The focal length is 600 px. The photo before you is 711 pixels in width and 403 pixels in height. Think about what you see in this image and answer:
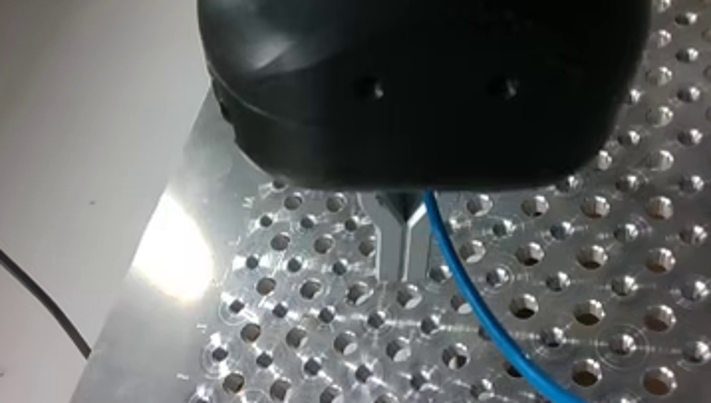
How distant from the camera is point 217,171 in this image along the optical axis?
28.7 centimetres

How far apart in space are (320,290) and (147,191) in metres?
1.248

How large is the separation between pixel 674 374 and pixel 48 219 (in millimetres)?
1491

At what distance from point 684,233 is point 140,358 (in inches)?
8.11

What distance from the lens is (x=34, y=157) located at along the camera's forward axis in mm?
1593

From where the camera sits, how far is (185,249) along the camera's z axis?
0.872ft

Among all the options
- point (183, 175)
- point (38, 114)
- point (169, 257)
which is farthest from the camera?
point (38, 114)

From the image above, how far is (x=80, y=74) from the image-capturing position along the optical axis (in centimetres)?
175.3

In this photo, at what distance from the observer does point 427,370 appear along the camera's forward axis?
0.201 meters

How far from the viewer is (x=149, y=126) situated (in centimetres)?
152.5

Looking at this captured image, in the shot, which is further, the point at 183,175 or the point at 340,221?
the point at 183,175

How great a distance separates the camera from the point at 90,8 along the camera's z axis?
1.939 m

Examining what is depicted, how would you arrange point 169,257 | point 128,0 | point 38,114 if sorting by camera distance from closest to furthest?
point 169,257, point 38,114, point 128,0

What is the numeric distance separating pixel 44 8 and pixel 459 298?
222.1cm

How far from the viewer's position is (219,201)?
0.276 metres

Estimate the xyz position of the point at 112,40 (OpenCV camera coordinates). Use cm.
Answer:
(-71.2, -47.0, 179.7)

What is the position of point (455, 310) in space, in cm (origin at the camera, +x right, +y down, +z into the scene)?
(3.5, 3.8, 21.0)

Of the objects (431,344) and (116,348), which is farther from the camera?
(116,348)

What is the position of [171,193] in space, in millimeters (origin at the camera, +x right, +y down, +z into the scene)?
(-87, -4, 288)

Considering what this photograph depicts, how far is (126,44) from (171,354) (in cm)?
171.6

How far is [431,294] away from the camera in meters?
0.216

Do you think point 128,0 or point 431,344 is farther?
point 128,0

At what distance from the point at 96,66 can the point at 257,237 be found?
169.4cm
